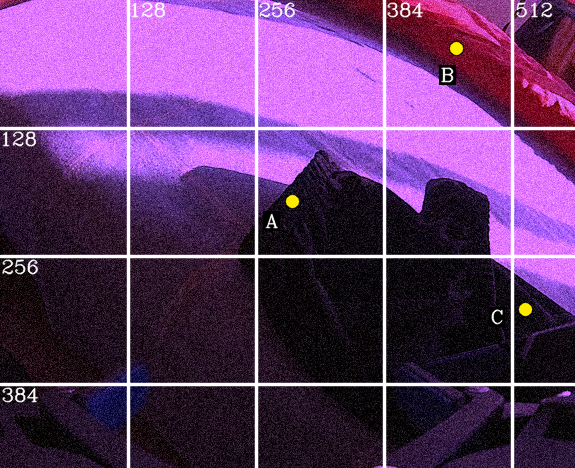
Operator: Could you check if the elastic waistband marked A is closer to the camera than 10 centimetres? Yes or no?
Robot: No
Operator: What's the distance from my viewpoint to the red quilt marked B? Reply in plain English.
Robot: I'd estimate 71.3 centimetres.
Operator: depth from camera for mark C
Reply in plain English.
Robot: 27.5 centimetres, roughly.
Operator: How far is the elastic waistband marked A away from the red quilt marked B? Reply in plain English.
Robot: Roughly 70.6 centimetres in a straight line.
